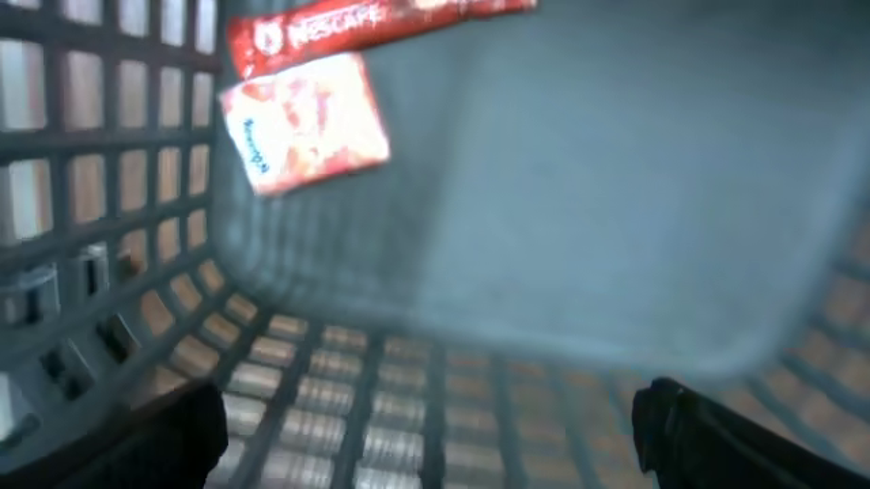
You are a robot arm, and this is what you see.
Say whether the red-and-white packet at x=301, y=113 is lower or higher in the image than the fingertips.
The red-and-white packet at x=301, y=113 is higher in the image.
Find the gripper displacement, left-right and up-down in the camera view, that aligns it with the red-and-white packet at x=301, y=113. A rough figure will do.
Approximately 7 cm left and 4 cm up.
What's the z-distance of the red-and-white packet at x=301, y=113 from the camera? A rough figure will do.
Roughly 22 cm.
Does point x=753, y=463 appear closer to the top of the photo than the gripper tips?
No.
